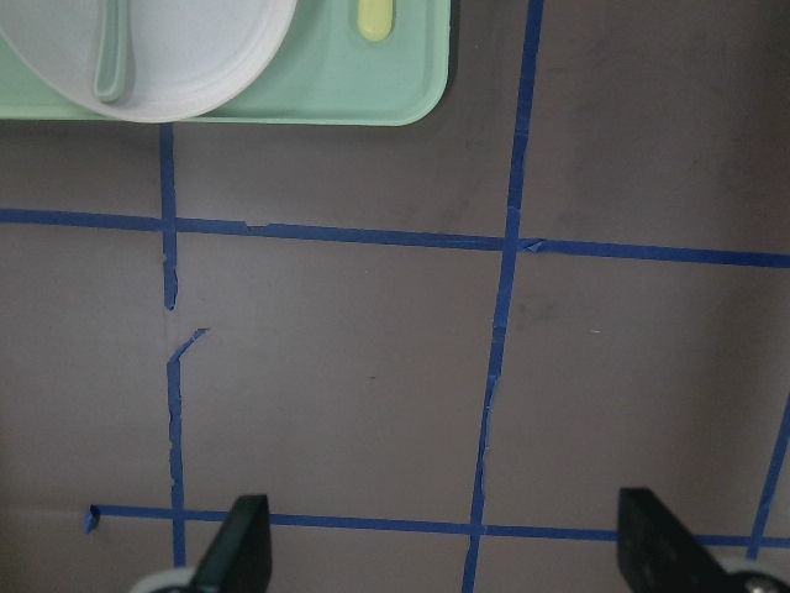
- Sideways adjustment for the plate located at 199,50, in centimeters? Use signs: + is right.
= -14.5
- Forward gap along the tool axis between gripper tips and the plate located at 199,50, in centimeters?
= 23.7
